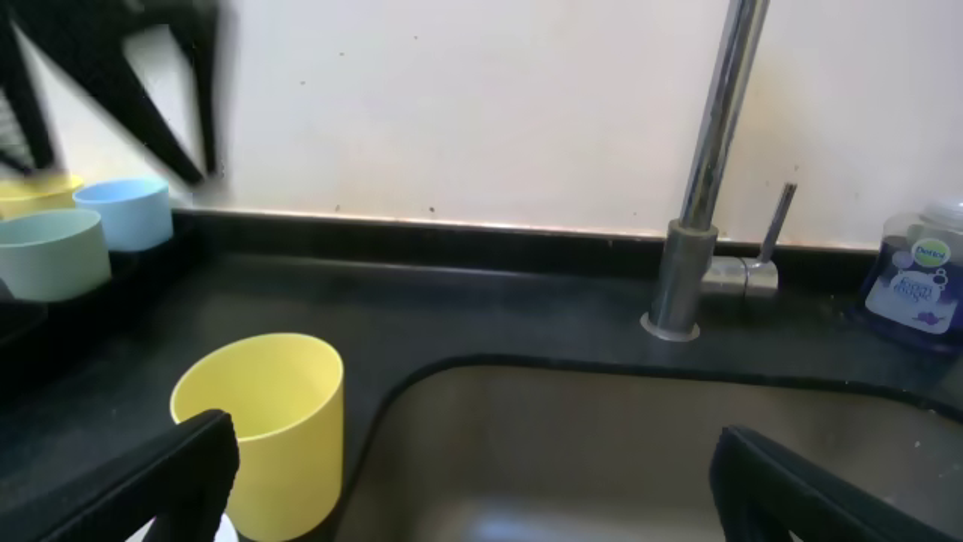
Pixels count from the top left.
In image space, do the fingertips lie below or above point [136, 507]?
above

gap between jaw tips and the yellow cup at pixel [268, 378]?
approx. 197 millimetres

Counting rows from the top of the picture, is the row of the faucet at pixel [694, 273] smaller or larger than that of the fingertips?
smaller

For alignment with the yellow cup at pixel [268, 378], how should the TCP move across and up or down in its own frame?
114 millimetres left and 97 millimetres down

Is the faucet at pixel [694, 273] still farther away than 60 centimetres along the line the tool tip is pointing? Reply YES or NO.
NO

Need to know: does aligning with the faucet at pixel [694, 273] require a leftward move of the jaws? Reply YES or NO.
NO

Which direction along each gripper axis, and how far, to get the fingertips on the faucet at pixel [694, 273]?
161 millimetres right, 104 millimetres down and 264 millimetres forward

